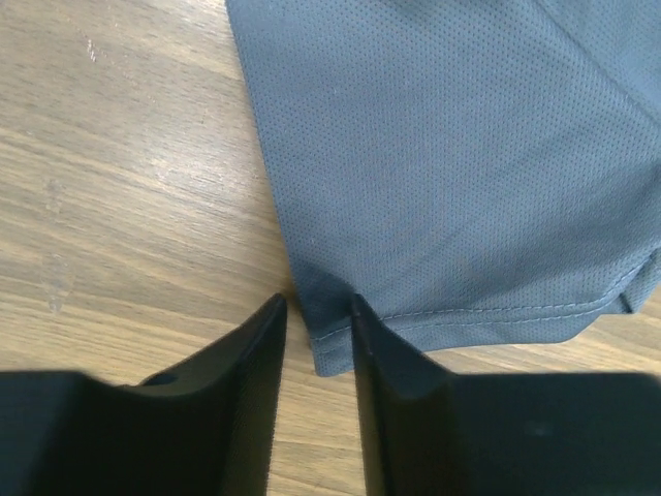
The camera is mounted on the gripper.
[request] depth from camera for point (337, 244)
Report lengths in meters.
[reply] 0.143 m.
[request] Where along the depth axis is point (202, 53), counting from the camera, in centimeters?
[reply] 11.7 cm.
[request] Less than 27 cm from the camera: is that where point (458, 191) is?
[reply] Yes.
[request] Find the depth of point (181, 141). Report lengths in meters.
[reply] 0.127 m.
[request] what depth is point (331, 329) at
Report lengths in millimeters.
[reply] 156 mm.
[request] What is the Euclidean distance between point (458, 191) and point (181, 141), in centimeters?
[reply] 9.2 cm.
